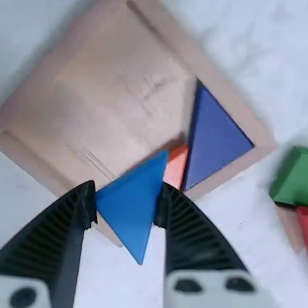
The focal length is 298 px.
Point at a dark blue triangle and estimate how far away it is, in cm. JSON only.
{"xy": [215, 136], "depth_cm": 16.4}
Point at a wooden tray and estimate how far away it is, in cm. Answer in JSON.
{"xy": [97, 109], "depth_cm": 16.6}
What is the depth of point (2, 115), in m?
0.169
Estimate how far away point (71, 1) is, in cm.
14.2
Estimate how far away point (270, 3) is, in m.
0.139
